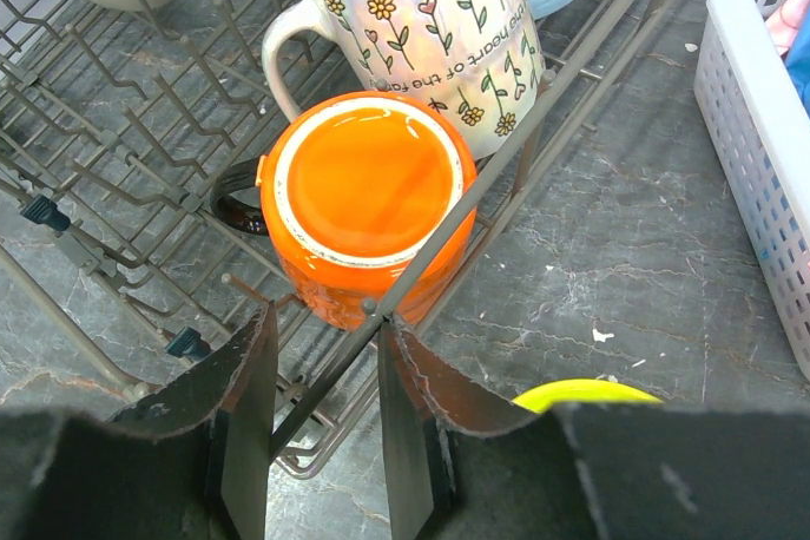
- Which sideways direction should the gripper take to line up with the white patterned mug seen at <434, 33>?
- Right.
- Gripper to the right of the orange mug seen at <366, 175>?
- No.
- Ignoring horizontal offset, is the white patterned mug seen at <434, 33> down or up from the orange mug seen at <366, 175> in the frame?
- Up.
